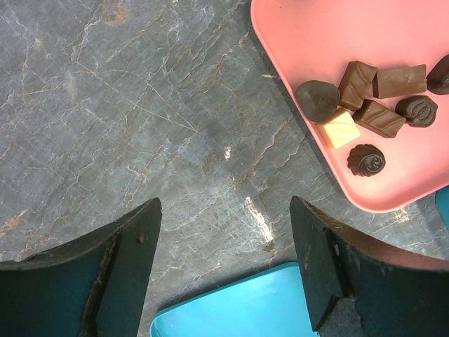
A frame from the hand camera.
(1) How wide must the gripper open to fit around the chocolate near (404, 81)?
Solution: 2.0cm.
